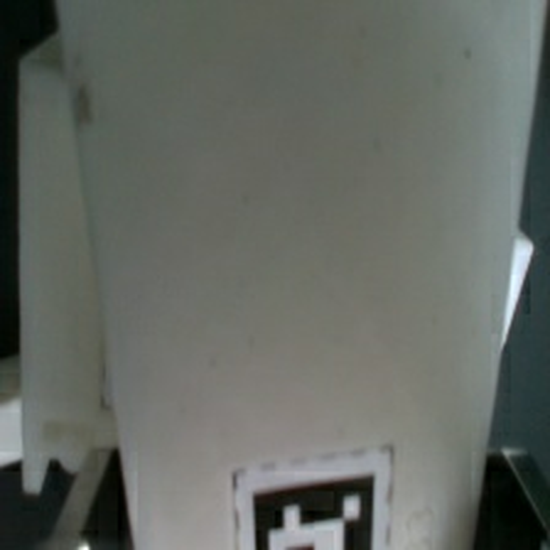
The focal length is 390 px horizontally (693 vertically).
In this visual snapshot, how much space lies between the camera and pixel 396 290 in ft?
0.205

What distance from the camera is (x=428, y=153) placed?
0.058 metres

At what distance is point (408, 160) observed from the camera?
58mm
